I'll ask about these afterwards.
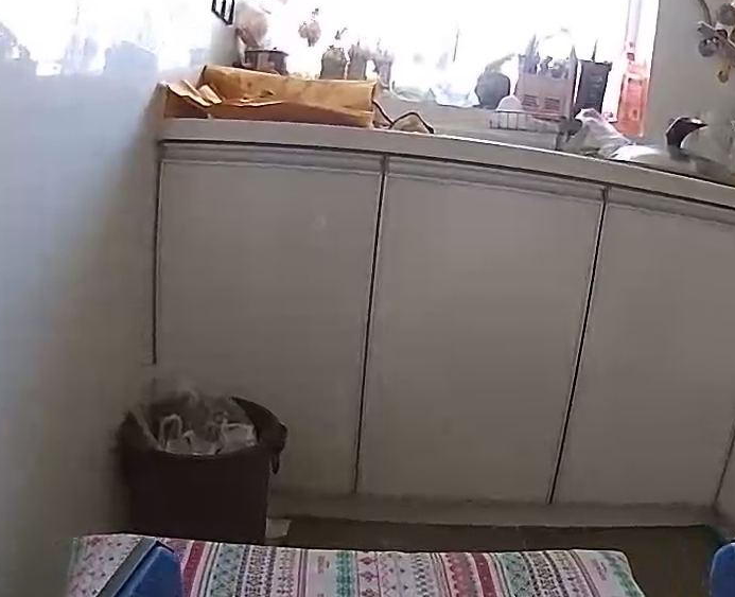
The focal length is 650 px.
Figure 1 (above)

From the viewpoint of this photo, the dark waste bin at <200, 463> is 3.2 feet away.
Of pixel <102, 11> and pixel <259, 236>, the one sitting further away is pixel <259, 236>.
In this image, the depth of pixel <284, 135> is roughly 3.7 feet.
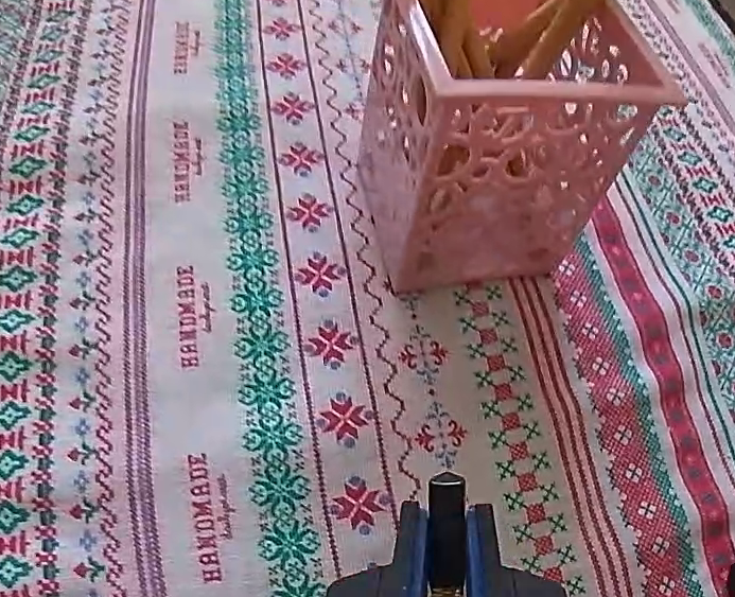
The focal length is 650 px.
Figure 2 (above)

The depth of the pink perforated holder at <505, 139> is 0.6 feet.
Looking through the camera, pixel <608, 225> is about 0.9 feet away.
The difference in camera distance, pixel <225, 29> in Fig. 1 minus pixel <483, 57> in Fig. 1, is -0.8 feet.
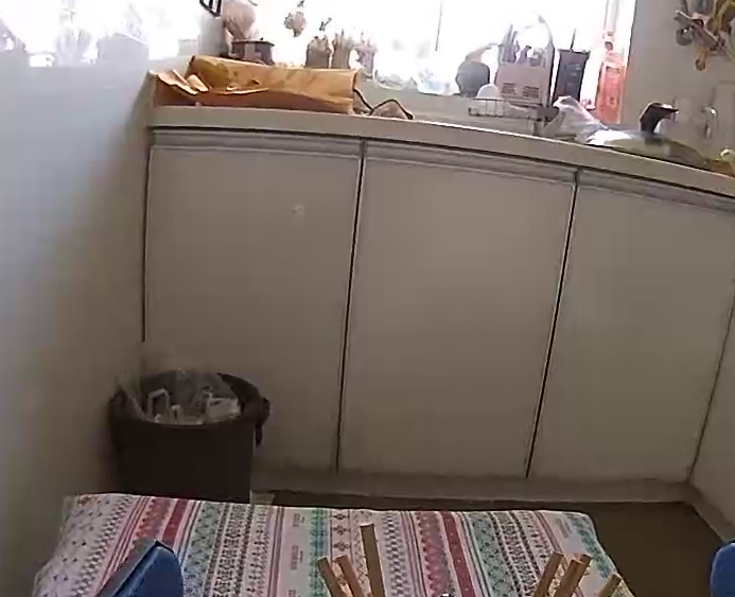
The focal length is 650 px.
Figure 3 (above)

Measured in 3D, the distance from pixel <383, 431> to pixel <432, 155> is 1.8 feet.
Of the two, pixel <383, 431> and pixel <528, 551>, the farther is pixel <383, 431>.
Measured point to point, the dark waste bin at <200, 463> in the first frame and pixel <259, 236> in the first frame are 1.4 feet apart.
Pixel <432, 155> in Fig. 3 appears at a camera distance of 3.9 feet.
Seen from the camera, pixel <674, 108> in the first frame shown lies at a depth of 5.4 feet.
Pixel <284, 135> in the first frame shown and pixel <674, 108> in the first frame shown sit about 3.8 feet from each other.
